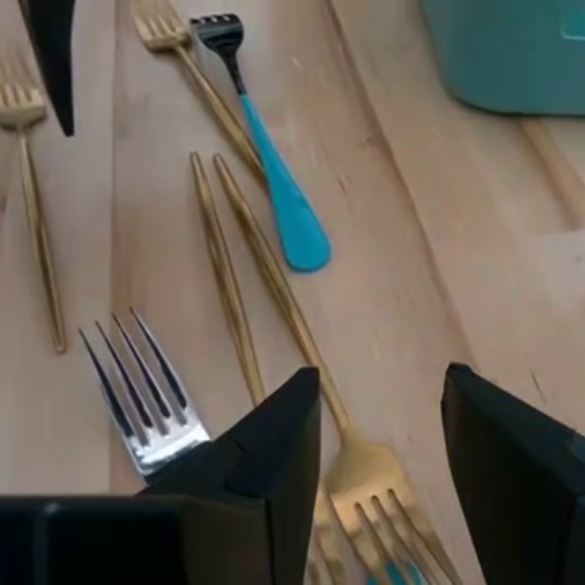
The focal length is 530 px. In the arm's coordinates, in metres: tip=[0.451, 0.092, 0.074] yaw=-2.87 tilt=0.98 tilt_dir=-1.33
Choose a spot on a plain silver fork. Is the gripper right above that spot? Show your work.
Plain silver fork: at (147, 390)
Where the gripper would land: (356, 493)
Offset right in the image ~ -0.076 m
Offset up in the image ~ 0.035 m
Image right, in the arm's axes = (cos(yaw), sin(yaw)) = (cos(-2.87), sin(-2.87)) = (-0.963, -0.268)
Image up, in the arm's axes = (-sin(yaw), cos(yaw)) = (0.268, -0.963)
Move = offset right * image right + offset up * image up = -0.076 * (-0.963, -0.268) + 0.035 * (0.268, -0.963) = (0.083, -0.013) m
Goal = tip + move = (0.451, 0.092) + (0.083, -0.013) = (0.534, 0.079) m
Distance to move = sqrt(0.083**2 + (-0.013)**2) = 0.084 m
Lined up (within 0.02 m)? 0.084 >= 0.02, so no
